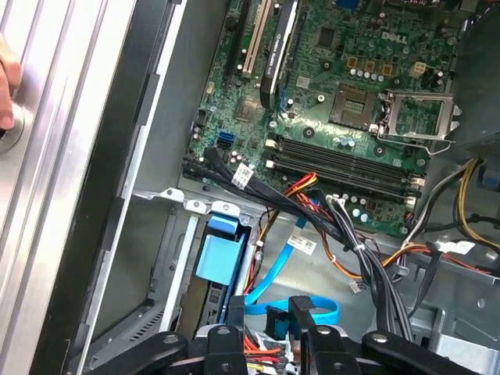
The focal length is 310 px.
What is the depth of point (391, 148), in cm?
31.8
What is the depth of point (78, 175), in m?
0.363
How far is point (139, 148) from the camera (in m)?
0.182
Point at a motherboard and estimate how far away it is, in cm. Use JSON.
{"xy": [343, 94], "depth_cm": 32.4}
